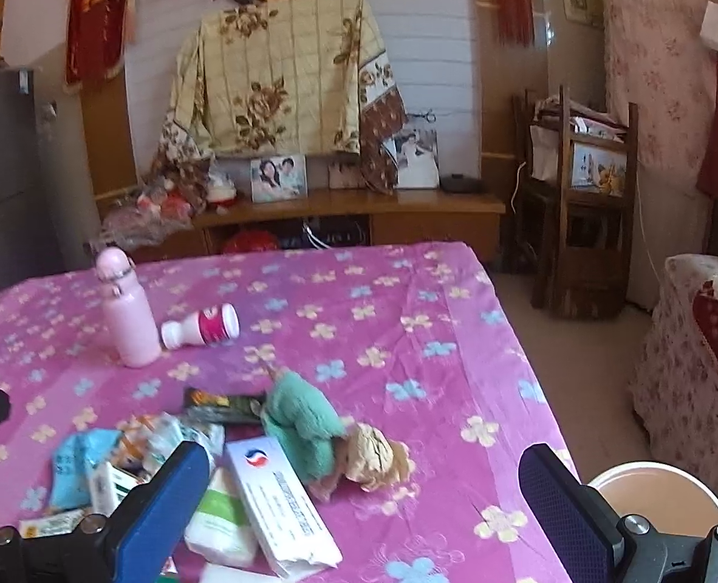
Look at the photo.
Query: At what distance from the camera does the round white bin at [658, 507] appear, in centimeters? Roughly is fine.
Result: 32 cm
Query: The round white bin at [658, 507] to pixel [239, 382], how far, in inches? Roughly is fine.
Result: 23 in
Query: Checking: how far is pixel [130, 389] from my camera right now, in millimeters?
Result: 411 mm
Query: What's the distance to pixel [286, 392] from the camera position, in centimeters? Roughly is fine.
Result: 33 cm
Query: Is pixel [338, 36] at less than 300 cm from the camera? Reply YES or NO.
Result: YES
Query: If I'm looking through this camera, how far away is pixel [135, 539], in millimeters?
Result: 57 mm
